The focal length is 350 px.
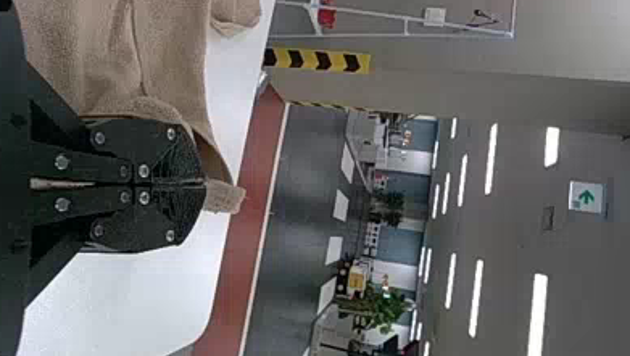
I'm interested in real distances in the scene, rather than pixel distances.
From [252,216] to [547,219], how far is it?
3031mm

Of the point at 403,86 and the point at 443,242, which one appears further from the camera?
the point at 443,242

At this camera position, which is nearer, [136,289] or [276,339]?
[136,289]

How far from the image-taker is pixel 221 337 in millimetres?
2610

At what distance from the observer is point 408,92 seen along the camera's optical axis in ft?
8.08

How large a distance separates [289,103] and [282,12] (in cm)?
103.3

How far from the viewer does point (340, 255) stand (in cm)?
839.7

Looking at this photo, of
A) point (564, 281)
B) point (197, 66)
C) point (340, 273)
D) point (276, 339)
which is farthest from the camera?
point (340, 273)

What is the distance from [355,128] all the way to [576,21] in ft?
16.67

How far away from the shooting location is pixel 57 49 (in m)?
0.27

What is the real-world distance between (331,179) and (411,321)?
915.8 centimetres

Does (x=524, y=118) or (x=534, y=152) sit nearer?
(x=524, y=118)

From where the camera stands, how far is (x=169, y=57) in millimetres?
365

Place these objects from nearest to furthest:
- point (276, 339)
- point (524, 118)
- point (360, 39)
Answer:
point (360, 39) → point (524, 118) → point (276, 339)

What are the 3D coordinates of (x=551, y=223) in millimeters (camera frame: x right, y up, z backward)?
(2439, -464, -3515)

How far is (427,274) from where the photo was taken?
1166.7 centimetres

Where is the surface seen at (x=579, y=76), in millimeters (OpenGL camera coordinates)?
(1488, 572, -1925)

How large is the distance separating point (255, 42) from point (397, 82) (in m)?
1.92

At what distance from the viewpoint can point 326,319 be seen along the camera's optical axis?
6958 mm

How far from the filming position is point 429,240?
1253.9cm

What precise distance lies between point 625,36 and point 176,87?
253.6cm

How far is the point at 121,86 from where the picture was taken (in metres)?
0.31

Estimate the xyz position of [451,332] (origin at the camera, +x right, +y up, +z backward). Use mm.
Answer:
(2856, -3227, -7152)
